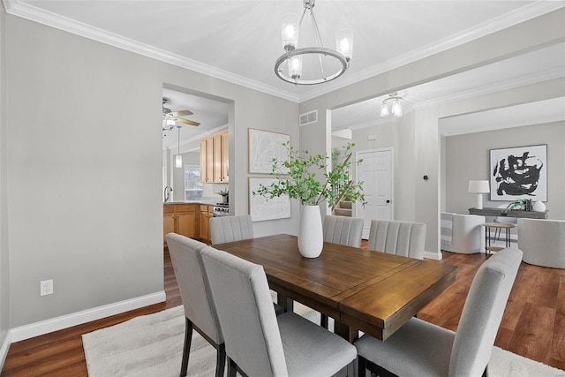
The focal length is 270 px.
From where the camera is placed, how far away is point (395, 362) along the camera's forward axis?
119cm

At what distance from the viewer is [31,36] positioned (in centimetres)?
221

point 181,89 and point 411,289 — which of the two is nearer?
point 411,289

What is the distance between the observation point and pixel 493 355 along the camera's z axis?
1.94 m

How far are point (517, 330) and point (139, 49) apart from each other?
14.2ft

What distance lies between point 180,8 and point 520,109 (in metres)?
6.03

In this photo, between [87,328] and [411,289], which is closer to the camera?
[411,289]

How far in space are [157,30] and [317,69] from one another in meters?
1.73

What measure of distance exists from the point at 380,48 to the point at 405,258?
7.06 feet

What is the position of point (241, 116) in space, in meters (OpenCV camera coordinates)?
(-0.55, -0.95, 3.60)

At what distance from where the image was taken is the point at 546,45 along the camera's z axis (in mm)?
2191

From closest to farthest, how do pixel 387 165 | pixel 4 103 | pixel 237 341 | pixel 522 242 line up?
pixel 237 341, pixel 4 103, pixel 522 242, pixel 387 165

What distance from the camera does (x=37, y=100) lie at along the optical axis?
2.23 metres

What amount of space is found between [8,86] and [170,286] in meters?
2.43

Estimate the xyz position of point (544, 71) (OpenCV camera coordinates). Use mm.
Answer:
(3221, -1445, 3334)

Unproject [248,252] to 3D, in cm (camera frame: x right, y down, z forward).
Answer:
(-25, 47, 200)

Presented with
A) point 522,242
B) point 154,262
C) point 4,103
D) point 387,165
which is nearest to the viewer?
point 4,103

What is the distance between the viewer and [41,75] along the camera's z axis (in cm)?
225

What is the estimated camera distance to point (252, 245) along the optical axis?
87.7 inches

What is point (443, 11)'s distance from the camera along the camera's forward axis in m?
2.23

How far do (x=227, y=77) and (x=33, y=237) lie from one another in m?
2.54

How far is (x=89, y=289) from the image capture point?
2.47 metres
